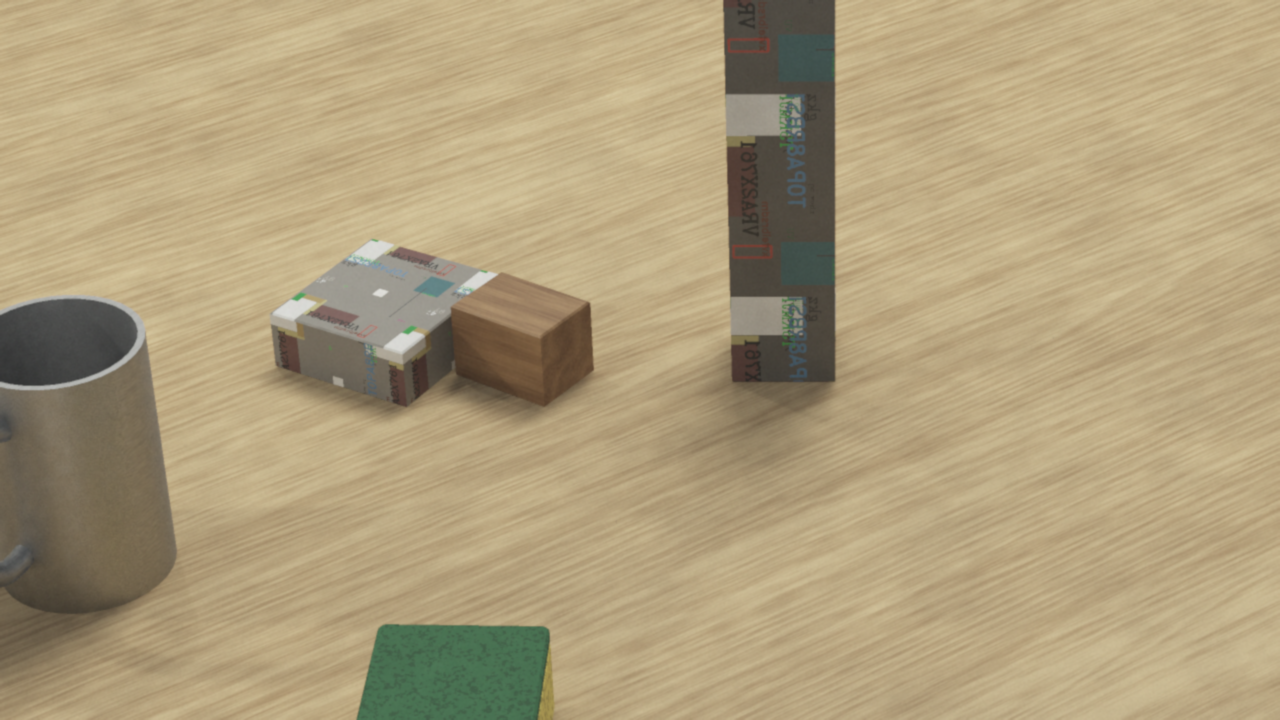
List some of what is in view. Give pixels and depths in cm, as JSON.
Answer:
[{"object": "box", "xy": [376, 322], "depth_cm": 135.7}]

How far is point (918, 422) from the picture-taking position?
132.4cm

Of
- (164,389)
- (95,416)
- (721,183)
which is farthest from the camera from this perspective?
(721,183)

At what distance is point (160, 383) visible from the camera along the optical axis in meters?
1.375

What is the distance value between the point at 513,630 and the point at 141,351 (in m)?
0.193

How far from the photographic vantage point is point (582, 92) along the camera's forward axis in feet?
5.298

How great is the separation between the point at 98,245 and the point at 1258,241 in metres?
0.573

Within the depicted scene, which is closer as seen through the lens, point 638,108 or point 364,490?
point 364,490

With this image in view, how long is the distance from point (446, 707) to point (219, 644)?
0.143 m

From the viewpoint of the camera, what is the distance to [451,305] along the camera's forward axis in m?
1.367

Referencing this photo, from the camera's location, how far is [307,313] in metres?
1.366

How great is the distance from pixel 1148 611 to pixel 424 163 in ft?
1.692

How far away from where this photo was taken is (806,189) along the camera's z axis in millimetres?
1302

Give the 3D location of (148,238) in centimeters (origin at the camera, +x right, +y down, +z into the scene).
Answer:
(-24.7, -6.1, 149.3)

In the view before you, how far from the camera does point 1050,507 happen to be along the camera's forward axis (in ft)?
4.146

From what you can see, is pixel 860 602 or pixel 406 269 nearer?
pixel 860 602

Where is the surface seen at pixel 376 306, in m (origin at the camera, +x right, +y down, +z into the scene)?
(-0.121, -0.025, 1.369)

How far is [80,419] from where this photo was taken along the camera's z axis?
1.177m
